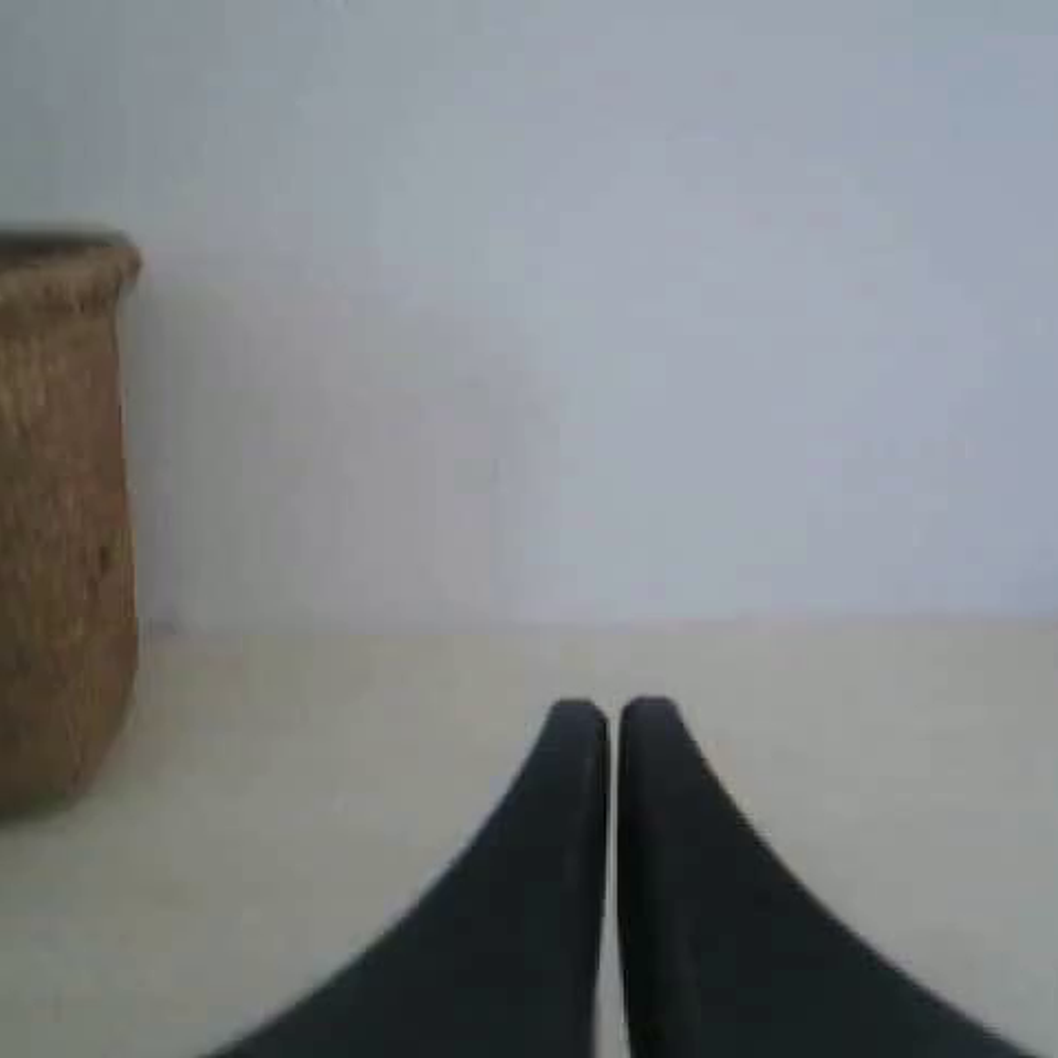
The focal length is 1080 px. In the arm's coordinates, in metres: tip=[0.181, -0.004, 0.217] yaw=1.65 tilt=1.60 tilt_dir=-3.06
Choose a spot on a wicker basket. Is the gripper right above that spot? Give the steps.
Wicker basket: pixel (14, 530)
Going straight down, the gripper lands: below the picture
Offset right in the picture ≈ -0.255 m
Offset up in the picture ≈ 0.334 m
Picture right, in the arm's axes = (cos(yaw), sin(yaw)) = (cos(1.65), sin(1.65)) = (-0.079, 0.997)
Picture up, in the arm's axes = (-sin(yaw), cos(yaw)) = (-0.997, -0.079)
Move = offset right × picture right + offset up × picture up = -0.255 × (-0.079, 0.997) + 0.334 × (-0.997, -0.079) = (-0.313, -0.281) m
New position = tip + move = (0.181, -0.004) + (-0.313, -0.281) = (-0.132, -0.285) m
Distance to move = √((-0.313)² + (-0.281)²) = 0.421 m
Lined up (within 0.02 m)? 0.421 ≥ 0.02, so no
